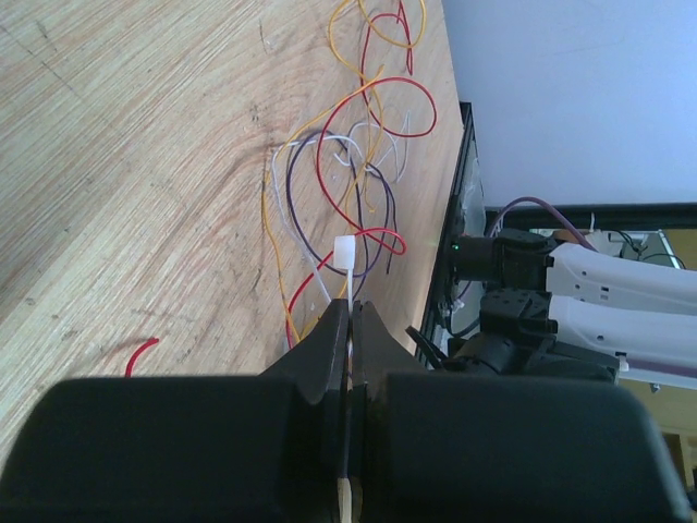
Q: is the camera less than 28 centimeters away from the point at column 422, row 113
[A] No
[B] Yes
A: [A]
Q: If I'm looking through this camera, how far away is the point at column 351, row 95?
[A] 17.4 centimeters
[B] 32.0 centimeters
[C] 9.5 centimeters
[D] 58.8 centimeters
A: [B]
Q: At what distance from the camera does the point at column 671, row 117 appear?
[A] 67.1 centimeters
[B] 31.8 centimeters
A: [A]
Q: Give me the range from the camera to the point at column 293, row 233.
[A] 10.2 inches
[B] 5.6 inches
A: [A]
